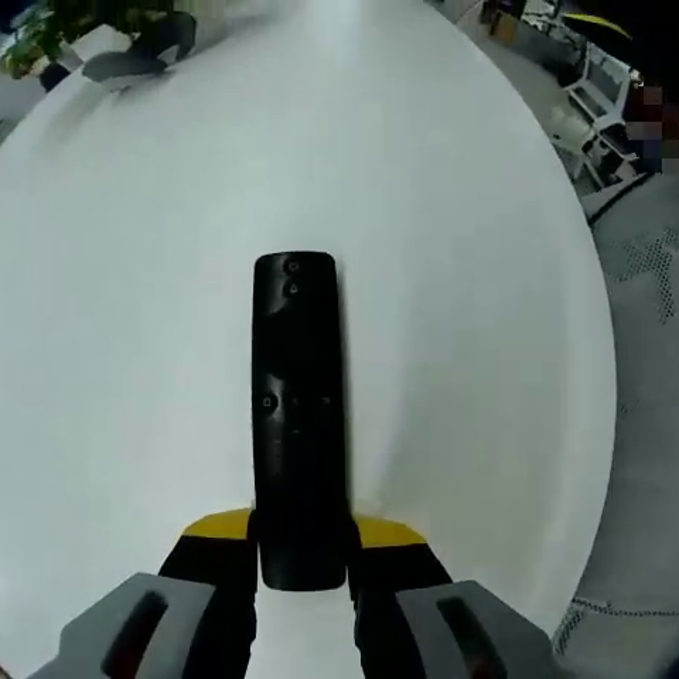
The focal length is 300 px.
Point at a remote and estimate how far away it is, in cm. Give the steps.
Pixel: (296, 410)
Edge pixels: (253, 424), (346, 419)
Size in pixels = sqrt((346 - 253)^2 + (424 - 419)^2) = 93 px
Physical size ≈ 3.6 cm
Distance from the camera = focal length * physical size / size in pixels = 300 * 3.6 / 93 = 11.6 cm
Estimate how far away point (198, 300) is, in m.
0.15
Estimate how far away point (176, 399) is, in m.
0.14
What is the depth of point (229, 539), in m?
0.08
